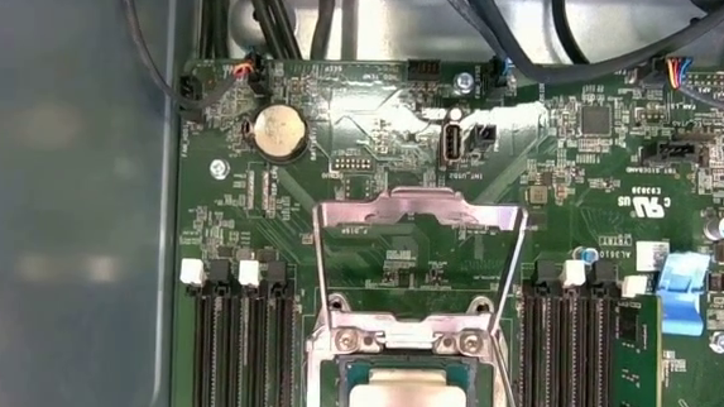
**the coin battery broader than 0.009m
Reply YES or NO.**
YES

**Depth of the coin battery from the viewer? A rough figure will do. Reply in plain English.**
Somewhere near 0.19m.

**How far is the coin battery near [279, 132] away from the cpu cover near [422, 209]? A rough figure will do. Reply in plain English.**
About 0.08m.

